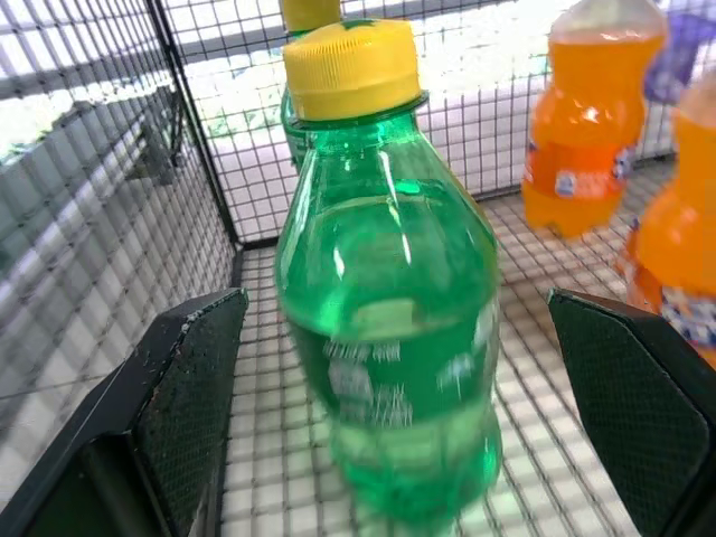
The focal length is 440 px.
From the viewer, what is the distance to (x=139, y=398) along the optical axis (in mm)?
60

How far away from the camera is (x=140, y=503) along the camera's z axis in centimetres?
6.1

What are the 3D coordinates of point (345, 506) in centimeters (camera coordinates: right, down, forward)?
(-0.5, 9.4, 17.4)

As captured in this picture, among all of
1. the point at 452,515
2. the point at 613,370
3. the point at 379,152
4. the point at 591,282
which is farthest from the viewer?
the point at 591,282

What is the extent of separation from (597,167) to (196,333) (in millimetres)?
250

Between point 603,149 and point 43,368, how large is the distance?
1.110 feet

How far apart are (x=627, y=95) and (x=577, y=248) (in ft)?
0.306

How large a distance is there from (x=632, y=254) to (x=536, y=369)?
7.2 cm

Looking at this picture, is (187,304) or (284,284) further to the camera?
(284,284)

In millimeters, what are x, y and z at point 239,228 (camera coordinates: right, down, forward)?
(-89, -32, 332)

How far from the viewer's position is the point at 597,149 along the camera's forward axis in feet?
0.801

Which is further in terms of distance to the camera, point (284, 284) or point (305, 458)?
point (305, 458)

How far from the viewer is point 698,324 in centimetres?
15.4

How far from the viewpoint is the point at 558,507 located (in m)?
0.162

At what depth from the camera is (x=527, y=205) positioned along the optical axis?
0.289 metres

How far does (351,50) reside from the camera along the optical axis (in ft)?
0.268

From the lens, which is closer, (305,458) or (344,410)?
(344,410)

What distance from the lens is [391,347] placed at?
0.337 ft

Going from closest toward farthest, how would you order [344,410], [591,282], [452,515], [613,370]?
[613,370] < [344,410] < [452,515] < [591,282]

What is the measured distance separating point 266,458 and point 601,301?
159 mm

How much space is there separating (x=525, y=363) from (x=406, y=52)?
17.1cm

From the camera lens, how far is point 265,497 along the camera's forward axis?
0.181 meters

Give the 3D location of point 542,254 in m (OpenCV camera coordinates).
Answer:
(0.117, -0.010, 0.281)
